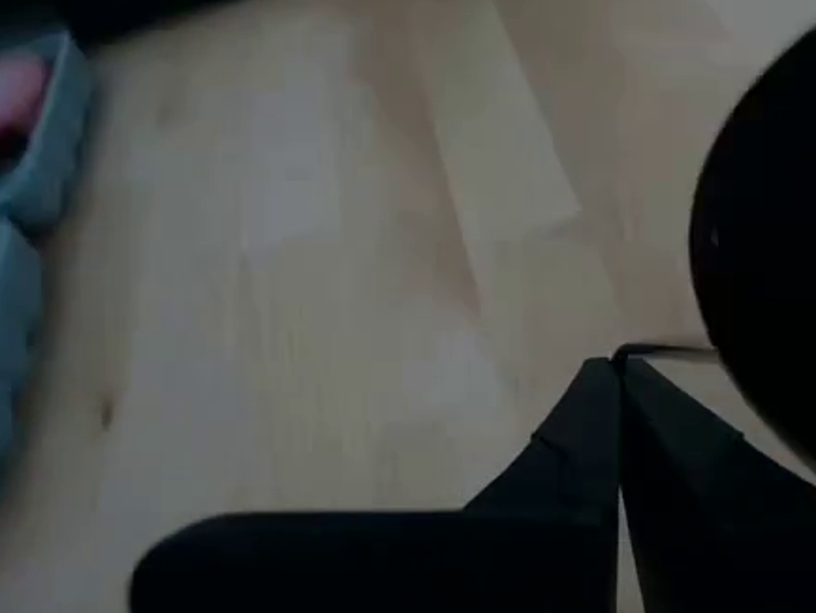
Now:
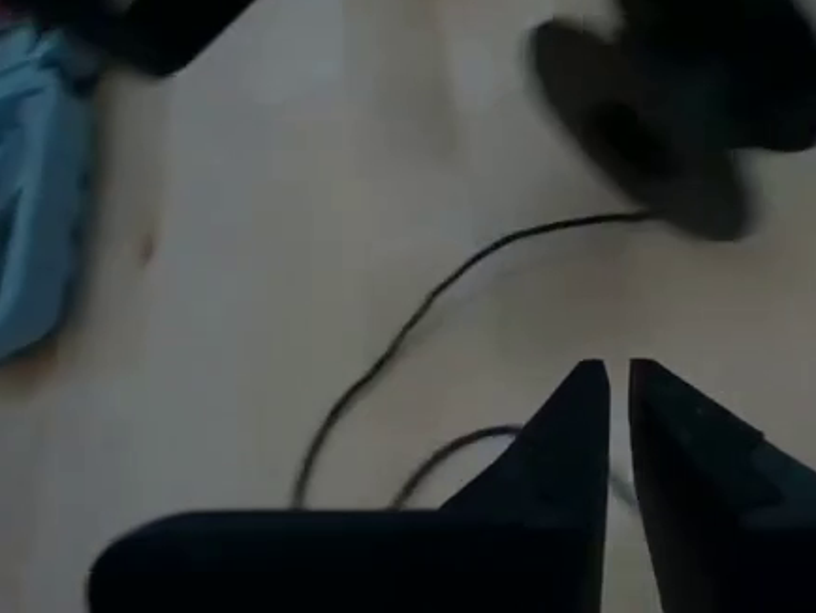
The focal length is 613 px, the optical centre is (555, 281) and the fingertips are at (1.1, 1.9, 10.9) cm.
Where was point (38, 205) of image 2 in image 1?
out of view
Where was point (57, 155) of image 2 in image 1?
[4, 305]
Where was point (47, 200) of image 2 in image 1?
out of view
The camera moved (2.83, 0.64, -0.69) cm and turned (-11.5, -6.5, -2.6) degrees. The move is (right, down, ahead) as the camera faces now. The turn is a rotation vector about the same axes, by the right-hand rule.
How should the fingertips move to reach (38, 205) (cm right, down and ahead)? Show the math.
Same point in image 1: out of view, so can't triangulate
Depth ≈ 22.8 cm
Right of the camera ≈ -19.5 cm
Down from the camera ≈ -2.9 cm
From the fingertips = (right, down, depth) - fingertips = (-19.5, -2.9, 22.8) - (1.1, 1.9, 10.9) = (-20.6, -4.8, 11.9) cm
Between the fingers? no
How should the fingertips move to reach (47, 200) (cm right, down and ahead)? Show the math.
Same point in image 1: out of view, so can't triangulate
Depth ≈ 23.2 cm
Right of the camera ≈ -19.5 cm
Down from the camera ≈ -3.1 cm
From the fingertips = (right, down, depth) - fingertips = (-19.5, -3.1, 23.2) - (1.1, 1.9, 10.9) = (-20.6, -5.0, 12.3) cm
Between the fingers? no
